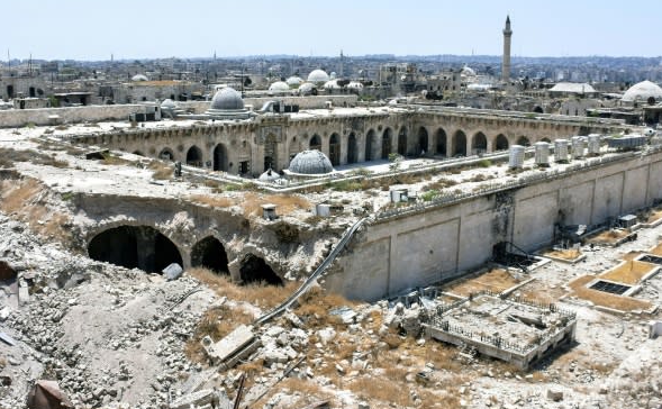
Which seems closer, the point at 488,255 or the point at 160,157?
the point at 488,255

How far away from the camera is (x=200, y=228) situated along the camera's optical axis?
27.4 meters

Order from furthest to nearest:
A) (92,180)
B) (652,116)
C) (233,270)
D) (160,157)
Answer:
1. (652,116)
2. (160,157)
3. (92,180)
4. (233,270)

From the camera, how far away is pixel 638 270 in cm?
3286

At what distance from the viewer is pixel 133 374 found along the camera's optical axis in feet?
65.0

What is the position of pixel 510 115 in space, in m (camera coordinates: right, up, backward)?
(15.54, 7.72, -61.64)

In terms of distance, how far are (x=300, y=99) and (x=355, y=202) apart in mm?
41473

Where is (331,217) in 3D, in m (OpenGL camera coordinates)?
(0.00, -0.47, -25.98)

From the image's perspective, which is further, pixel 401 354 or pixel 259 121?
pixel 259 121

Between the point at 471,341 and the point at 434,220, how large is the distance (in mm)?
7909

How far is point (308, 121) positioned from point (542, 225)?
1072 inches

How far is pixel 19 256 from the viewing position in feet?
81.5

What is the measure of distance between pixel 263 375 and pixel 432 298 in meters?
9.92

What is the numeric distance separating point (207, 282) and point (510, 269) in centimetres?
1445

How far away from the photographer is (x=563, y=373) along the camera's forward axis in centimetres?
2143

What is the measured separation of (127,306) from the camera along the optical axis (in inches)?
888

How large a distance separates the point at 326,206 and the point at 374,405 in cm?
956

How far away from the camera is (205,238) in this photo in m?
27.6

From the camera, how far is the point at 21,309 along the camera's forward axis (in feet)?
74.1

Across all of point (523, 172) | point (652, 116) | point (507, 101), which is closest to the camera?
point (523, 172)

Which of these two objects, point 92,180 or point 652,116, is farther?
point 652,116

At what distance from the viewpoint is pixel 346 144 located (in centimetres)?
6431

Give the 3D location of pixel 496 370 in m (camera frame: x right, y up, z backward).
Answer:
(4.81, -4.82, -20.97)
